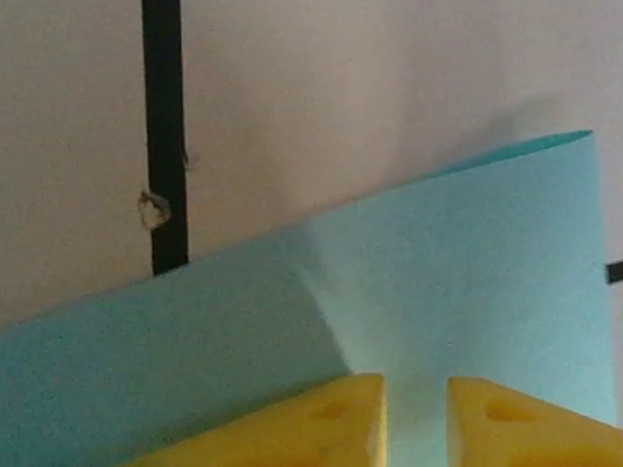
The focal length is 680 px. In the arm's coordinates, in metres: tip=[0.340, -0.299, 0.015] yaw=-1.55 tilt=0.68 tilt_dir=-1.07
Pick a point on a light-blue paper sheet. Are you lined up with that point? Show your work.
Light-blue paper sheet: pixel (466, 269)
Going straight down, the gripper lands at: (400, 397)
Gap right in the picture ≈ 0.011 m
Gap up in the picture ≈ 0.017 m
Picture right, in the arm's axes = (cos(yaw), sin(yaw)) = (cos(-1.55), sin(-1.55)) = (0.021, -1.000)
Picture up, in the arm's axes = (-sin(yaw), cos(yaw)) = (1.000, 0.021)
Move = gap right × picture right + gap up × picture up = 0.011 × (0.021, -1.000) + 0.017 × (1.000, 0.021) = (0.017, -0.011) m
Goal = tip + move = (0.340, -0.299) + (0.017, -0.011) = (0.357, -0.310) m
Distance to move = √(0.017² + (-0.011)²) = 0.02025 m
Lined up (within 0.02 m)? 0.02025 ≥ 0.02, so no
